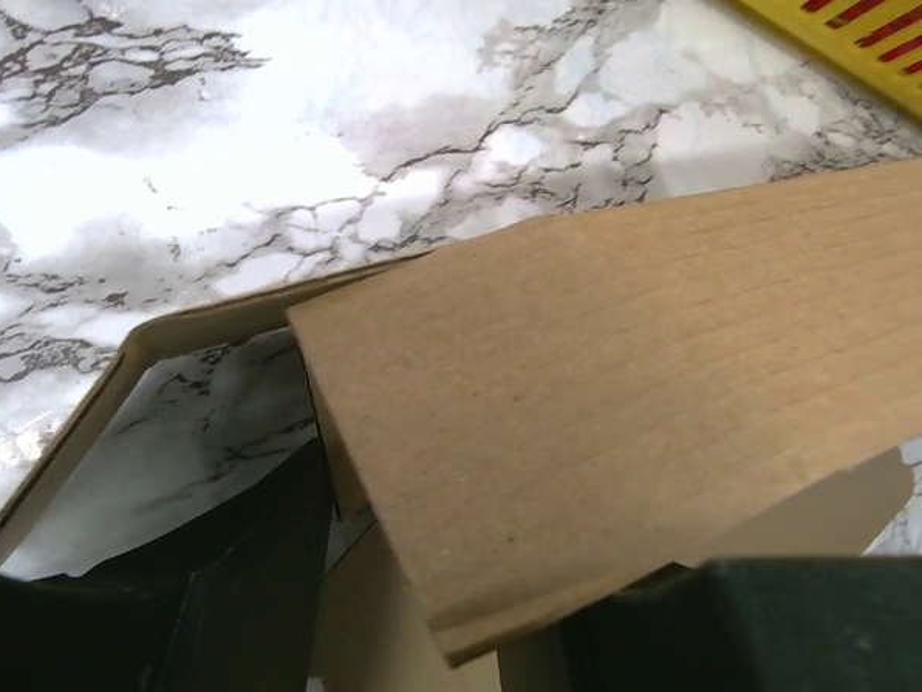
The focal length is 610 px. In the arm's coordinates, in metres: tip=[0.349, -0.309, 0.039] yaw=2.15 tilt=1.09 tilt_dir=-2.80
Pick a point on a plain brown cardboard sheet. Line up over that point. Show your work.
Plain brown cardboard sheet: pixel (566, 398)
Going straight down, the gripper lands at: (405, 455)
Gap right in the picture: about -0.015 m (measured parallel to the ground, though from here the point appears right of the landing spot)
Gap up in the picture: about 0.003 m
Picture right, in the arm's axes = (cos(yaw), sin(yaw)) = (cos(2.15), sin(2.15)) = (-0.547, 0.837)
Picture up, in the arm's axes = (-sin(yaw), cos(yaw)) = (-0.837, -0.547)
Move = gap right * picture right + gap up * picture up = -0.015 * (-0.547, 0.837) + 0.003 * (-0.837, -0.547) = (0.006, -0.014) m
Target = tip + move = (0.349, -0.309) + (0.006, -0.014) = (0.355, -0.323) m
Length of the move = sqrt(0.006^2 + (-0.014)^2) = 0.015 m
Lined up already (within 0.02 m)? 0.015 < 0.02, so yes
